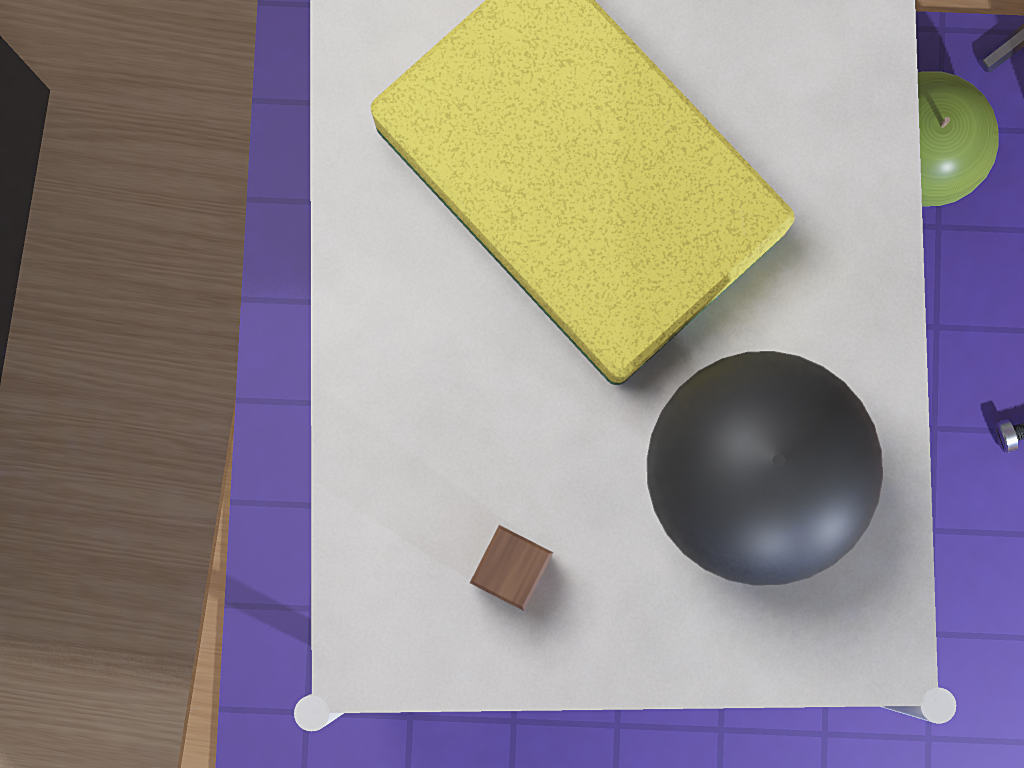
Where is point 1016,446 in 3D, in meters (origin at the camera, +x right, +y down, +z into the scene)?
(0.236, 0.029, 0.963)

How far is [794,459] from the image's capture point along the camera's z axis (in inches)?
21.73

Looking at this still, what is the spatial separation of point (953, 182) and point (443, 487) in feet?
1.346

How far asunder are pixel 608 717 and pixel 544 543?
0.364 m

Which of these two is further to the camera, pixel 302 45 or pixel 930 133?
pixel 302 45

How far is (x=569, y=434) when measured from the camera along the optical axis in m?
0.619

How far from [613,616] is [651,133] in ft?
0.471

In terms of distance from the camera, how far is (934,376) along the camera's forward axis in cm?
97.8

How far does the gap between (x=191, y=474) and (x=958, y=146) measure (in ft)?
2.963

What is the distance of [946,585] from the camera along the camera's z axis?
3.176 feet

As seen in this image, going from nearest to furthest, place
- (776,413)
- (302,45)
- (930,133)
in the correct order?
(776,413) → (930,133) → (302,45)

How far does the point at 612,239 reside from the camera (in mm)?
598

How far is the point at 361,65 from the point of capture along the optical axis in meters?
0.631

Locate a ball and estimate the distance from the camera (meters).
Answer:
(764, 468), 0.552 meters

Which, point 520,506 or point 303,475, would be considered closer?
point 520,506

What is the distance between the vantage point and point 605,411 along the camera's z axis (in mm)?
620

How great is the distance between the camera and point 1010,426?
0.962 metres

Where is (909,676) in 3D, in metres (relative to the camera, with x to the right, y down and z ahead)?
(0.118, 0.087, 0.612)
